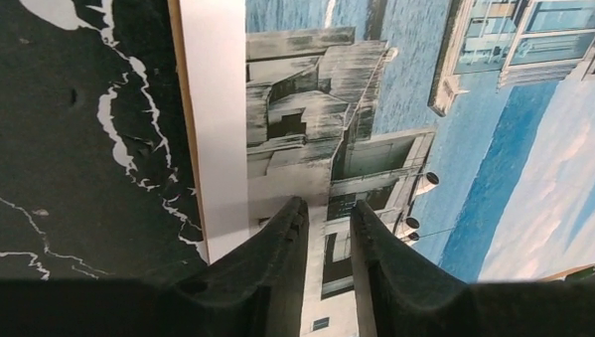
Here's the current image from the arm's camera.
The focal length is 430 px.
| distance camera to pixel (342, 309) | 20.7 cm |
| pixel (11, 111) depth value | 10.2 cm |
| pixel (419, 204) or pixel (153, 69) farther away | pixel (419, 204) |
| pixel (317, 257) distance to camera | 17.4 cm |
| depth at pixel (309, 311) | 19.9 cm |
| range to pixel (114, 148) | 11.7 cm |
